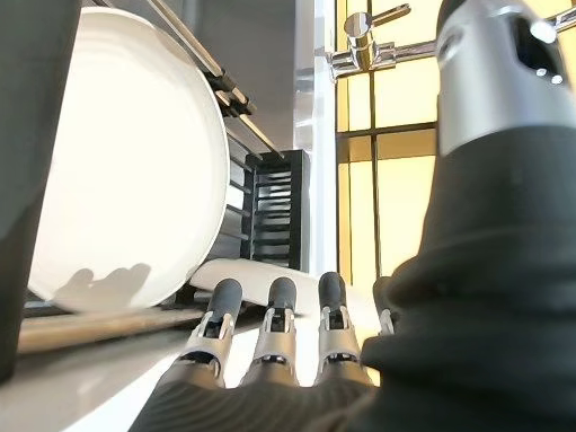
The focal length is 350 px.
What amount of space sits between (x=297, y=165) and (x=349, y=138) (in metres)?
0.15

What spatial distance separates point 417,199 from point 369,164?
0.10 m

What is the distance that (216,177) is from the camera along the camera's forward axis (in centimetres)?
32.6

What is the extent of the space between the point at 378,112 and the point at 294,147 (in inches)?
7.26

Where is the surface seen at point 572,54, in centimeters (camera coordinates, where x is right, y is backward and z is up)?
(44.2, -50.7, 25.1)

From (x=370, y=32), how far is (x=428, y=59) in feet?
0.47

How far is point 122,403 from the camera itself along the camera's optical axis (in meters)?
0.16

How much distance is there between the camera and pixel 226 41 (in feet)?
1.64

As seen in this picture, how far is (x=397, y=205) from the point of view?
532mm

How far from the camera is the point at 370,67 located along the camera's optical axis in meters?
0.56

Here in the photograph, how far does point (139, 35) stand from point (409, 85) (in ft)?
1.48

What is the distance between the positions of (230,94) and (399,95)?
351 mm

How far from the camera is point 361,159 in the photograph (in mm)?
564

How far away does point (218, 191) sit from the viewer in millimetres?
326

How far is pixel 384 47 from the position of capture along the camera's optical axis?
546mm

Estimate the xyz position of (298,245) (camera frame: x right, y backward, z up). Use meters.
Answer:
(0.013, -0.442, -0.037)

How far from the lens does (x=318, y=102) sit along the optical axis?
0.51 metres

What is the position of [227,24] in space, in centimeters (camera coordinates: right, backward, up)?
(-8.9, -50.7, 28.2)
